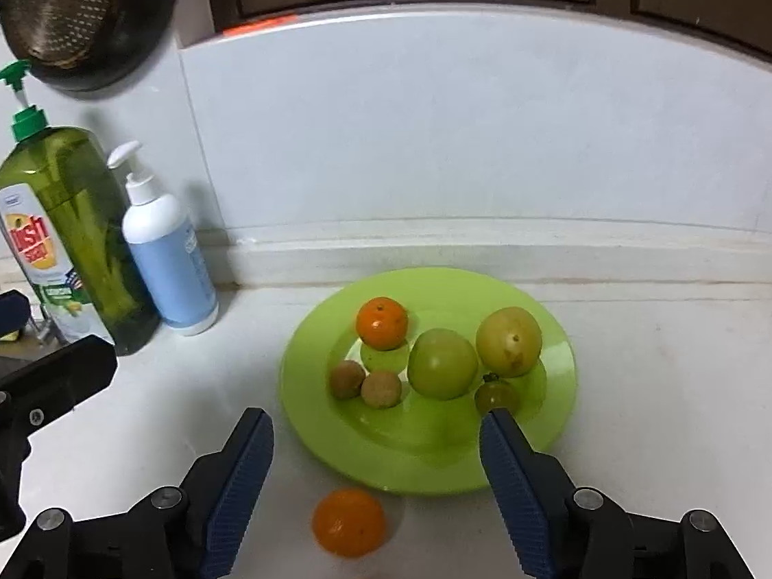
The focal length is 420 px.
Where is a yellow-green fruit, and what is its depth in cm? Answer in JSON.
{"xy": [509, 338], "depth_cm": 27.8}
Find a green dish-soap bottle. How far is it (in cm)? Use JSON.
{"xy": [59, 202], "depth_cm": 26.3}
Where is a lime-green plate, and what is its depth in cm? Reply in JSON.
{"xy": [417, 446], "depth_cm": 26.6}
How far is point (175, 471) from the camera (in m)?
0.267
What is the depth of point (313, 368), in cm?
31.9
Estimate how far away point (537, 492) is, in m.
0.079
